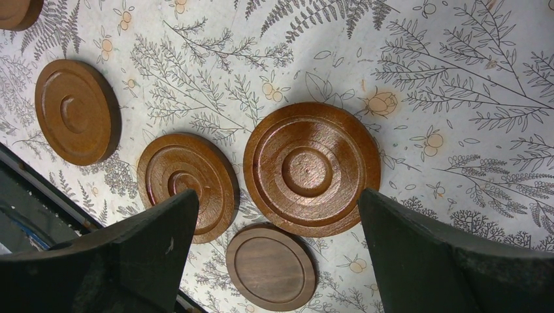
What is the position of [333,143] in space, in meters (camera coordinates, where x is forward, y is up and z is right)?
(0.210, 0.012, 0.040)

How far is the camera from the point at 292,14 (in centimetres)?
20.6

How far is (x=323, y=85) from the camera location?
21.2cm

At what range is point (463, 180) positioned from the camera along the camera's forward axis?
0.195m

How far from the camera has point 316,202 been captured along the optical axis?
8.93 inches

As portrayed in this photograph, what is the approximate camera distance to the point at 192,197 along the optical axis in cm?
14.0

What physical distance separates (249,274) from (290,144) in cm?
13.8

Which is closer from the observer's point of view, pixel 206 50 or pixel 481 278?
pixel 481 278

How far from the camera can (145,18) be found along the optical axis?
0.812 feet

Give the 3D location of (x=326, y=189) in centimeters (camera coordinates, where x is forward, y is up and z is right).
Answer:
(22.1, -2.3, 3.7)

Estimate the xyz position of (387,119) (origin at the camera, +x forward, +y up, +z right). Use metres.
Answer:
(0.202, 0.029, 0.078)

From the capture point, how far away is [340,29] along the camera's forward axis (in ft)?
0.650

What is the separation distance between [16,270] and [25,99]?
0.384m

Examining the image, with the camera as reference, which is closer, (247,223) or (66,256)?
(66,256)

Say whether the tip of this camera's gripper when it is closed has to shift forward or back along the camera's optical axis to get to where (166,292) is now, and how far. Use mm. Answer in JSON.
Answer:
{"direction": "back", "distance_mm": 40}

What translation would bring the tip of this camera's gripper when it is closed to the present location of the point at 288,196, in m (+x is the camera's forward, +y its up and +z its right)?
(0.084, -0.012, 0.008)

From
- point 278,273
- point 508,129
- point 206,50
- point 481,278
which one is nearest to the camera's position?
point 481,278

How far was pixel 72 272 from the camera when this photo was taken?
0.060m

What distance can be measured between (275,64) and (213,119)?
0.240 ft

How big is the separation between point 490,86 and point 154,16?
10.39 inches

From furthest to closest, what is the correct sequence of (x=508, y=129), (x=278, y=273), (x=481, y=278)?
(x=278, y=273), (x=508, y=129), (x=481, y=278)

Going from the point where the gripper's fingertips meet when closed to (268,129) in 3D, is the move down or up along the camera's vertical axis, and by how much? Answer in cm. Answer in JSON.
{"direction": "up", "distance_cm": 4.2}

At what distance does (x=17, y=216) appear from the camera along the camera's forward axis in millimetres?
385

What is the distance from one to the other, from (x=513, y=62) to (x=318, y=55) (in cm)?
12.2

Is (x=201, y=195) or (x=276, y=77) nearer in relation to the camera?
(x=276, y=77)

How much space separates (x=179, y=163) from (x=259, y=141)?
0.086 meters

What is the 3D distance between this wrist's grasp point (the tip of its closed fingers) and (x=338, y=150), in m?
0.079
